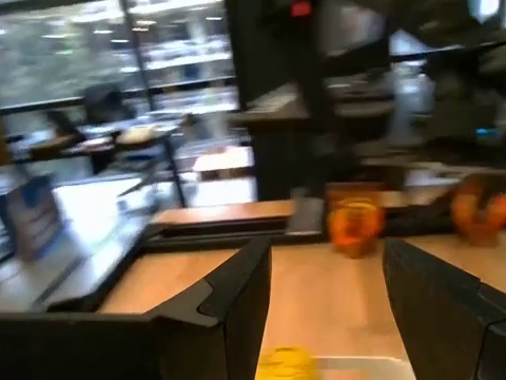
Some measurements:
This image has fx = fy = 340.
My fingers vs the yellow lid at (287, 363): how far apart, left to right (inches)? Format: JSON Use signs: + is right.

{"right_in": -0.4}

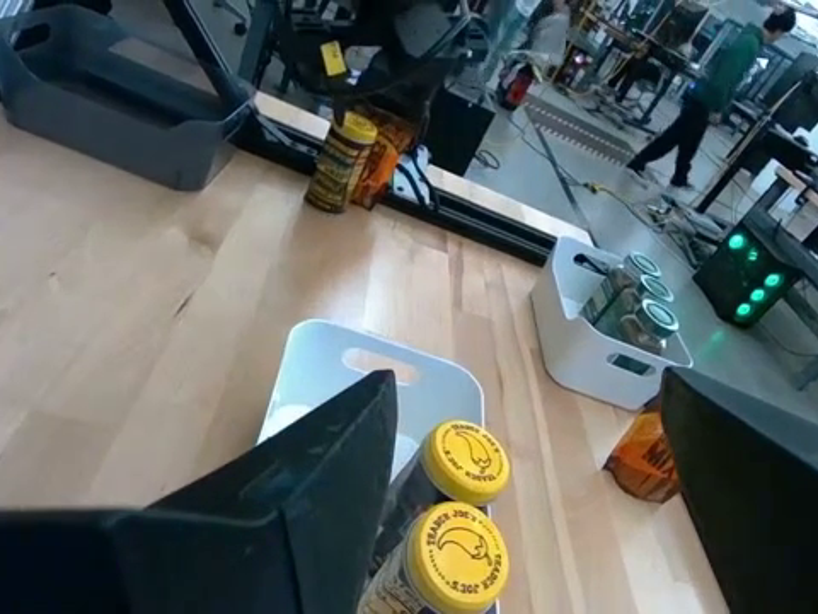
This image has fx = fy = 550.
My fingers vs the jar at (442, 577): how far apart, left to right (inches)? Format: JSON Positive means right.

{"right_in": -0.9}

